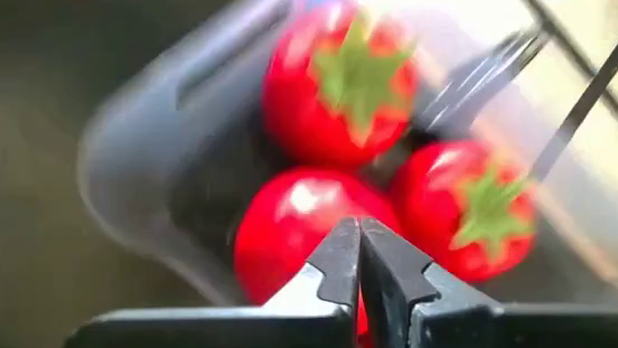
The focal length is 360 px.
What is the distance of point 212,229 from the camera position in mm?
180

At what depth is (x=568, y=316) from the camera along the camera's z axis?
34 mm

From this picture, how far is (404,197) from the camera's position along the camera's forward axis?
0.15m

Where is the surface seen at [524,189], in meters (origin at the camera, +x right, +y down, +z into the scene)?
(0.095, 0.007, 0.154)

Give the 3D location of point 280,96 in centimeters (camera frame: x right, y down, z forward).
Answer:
(-1.1, -3.0, 14.1)

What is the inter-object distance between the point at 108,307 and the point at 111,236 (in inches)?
1.22

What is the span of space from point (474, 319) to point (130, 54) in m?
0.19

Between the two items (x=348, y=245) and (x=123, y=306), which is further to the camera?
(x=123, y=306)

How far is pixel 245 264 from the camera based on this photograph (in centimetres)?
12.9

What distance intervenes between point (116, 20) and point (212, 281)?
136mm

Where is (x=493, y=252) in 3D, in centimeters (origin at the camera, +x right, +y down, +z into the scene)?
(7.7, 3.3, 14.8)

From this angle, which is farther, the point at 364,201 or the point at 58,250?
the point at 58,250

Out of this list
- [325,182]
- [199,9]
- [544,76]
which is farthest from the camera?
[544,76]

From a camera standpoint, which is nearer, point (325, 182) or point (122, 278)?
point (325, 182)

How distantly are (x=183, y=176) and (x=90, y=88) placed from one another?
0.06m

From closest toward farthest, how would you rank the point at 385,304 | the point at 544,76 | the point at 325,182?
the point at 385,304, the point at 325,182, the point at 544,76

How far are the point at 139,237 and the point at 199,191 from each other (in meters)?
0.03

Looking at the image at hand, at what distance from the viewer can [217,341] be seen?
0.115ft

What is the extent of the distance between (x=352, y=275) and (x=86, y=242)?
14.6 cm

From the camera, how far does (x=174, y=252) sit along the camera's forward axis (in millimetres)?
176

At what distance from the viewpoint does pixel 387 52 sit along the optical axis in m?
0.14

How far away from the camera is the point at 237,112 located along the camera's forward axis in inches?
7.37

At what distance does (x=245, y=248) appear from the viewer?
0.423 ft
